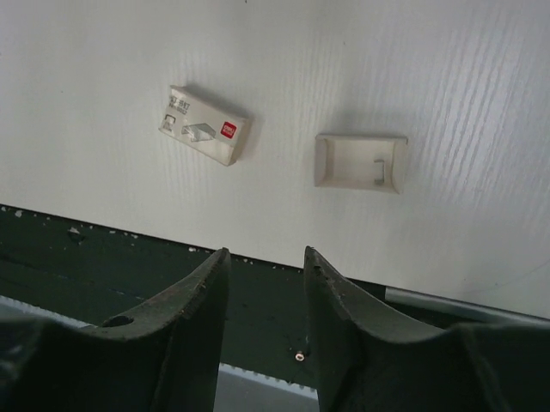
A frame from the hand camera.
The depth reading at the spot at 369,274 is 23.6 cm.
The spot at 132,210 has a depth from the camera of 27.6 cm.
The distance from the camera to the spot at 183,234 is 27.0 cm.
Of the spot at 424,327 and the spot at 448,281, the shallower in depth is the spot at 424,327.
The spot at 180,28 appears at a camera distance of 20.6 cm.
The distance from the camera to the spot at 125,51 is 22.3 cm.
